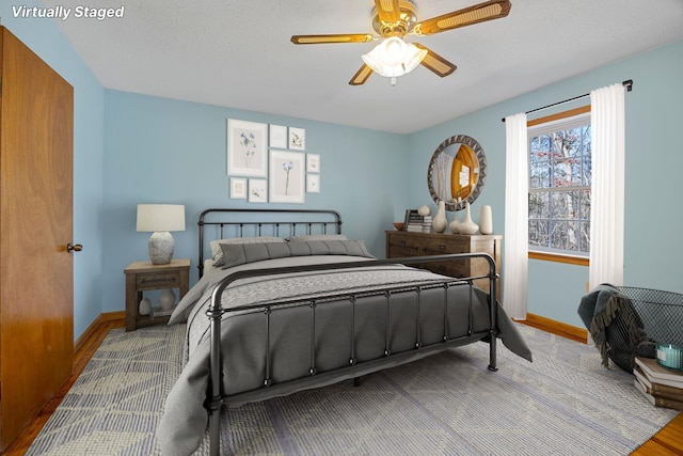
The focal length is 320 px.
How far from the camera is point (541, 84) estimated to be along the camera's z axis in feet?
10.6

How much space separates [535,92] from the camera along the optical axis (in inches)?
133

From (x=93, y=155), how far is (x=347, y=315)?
9.75 feet

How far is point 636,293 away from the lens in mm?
2432

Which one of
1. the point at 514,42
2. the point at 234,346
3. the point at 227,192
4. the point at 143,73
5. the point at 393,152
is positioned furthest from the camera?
the point at 393,152

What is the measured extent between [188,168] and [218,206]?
54 centimetres

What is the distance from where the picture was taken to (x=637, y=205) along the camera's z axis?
2646mm

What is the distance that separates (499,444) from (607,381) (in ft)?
3.91

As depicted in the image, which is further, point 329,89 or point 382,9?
point 329,89

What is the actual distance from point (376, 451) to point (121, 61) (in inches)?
136

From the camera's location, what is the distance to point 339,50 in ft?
8.28

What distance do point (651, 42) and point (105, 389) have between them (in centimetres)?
457

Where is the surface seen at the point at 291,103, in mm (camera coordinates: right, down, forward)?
(-575, -1447, 3711)

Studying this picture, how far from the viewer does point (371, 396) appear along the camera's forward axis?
1969mm

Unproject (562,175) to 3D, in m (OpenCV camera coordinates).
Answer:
(2.31, -0.55, 3.35)

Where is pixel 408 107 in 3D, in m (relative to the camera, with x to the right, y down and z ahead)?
(0.80, -1.45, 3.85)

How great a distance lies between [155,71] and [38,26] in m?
0.91

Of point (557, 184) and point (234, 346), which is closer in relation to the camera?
point (234, 346)

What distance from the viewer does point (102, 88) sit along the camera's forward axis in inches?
130

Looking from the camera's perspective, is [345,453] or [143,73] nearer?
[345,453]

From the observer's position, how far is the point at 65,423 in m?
1.69

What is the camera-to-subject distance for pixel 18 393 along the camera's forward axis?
1.58 m

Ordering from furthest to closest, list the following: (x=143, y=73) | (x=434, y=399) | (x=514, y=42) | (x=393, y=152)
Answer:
(x=393, y=152) > (x=143, y=73) > (x=514, y=42) > (x=434, y=399)
